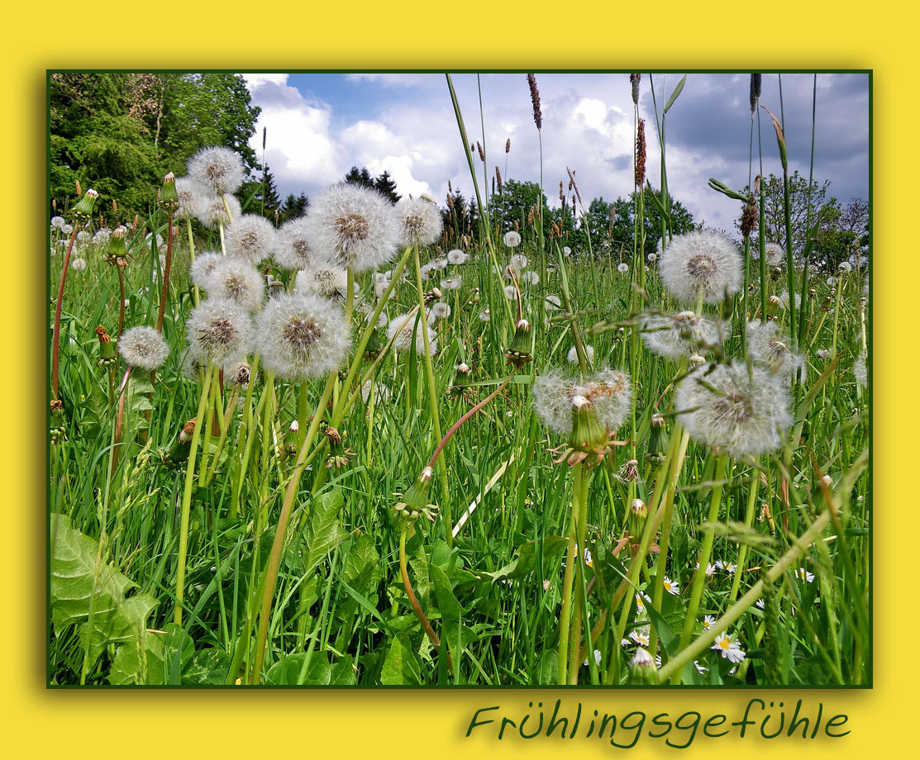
Query: What would you say the width of the closed dandelion bud at column 586, row 427 is? (in metres) Use a full sentence.
Result: Width-wise, the closed dandelion bud at column 586, row 427 comes in at 0.012 metres.
Query: Is the dandelion seed at column 735, row 409 small enough across to fit a 0.03 metres opening? (Y/N)
Result: N
Query: how far is it the dandelion seed at column 735, row 409 to the leaf at column 92, row 591
(in metres) Use a full sentence.
Result: Measured in 3D, the distance from the dandelion seed at column 735, row 409 to the leaf at column 92, row 591 is 0.302 metres.
